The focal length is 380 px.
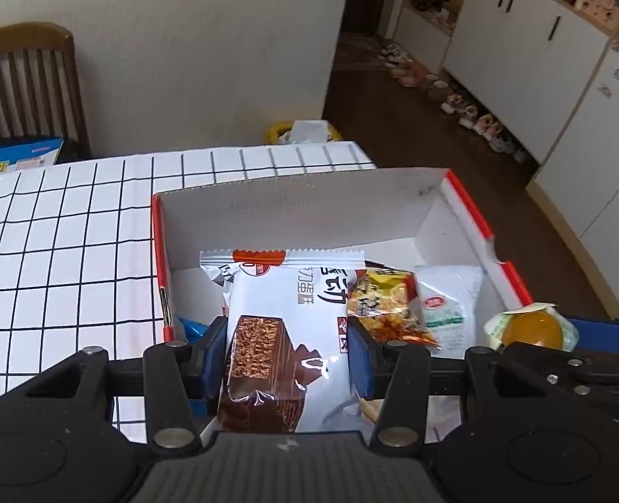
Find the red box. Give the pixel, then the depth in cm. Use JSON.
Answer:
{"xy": [469, 210], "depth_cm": 33.3}

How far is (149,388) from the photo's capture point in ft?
0.251

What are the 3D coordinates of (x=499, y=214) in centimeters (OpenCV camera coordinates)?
(92.2, -17.1, 167.6)

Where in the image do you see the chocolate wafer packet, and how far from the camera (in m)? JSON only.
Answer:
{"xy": [286, 353], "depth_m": 0.137}

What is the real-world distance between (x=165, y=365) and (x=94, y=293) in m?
0.295

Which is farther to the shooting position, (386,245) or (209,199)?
(386,245)

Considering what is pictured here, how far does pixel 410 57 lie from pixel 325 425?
281.4 centimetres

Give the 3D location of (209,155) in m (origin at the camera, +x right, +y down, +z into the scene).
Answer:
(-0.128, -0.122, 0.466)

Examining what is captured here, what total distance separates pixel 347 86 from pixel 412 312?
83.95 inches

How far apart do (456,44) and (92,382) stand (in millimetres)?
2531

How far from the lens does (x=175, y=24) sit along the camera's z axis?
0.874 metres

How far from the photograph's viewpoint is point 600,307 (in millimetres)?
1425

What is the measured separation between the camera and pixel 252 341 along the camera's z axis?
0.137 metres

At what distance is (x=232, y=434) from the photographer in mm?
62

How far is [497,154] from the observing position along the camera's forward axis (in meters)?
1.993

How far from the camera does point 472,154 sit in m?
1.941

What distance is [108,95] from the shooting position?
963 millimetres

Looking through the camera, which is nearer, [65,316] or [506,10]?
[65,316]

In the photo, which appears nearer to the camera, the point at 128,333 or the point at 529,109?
the point at 128,333
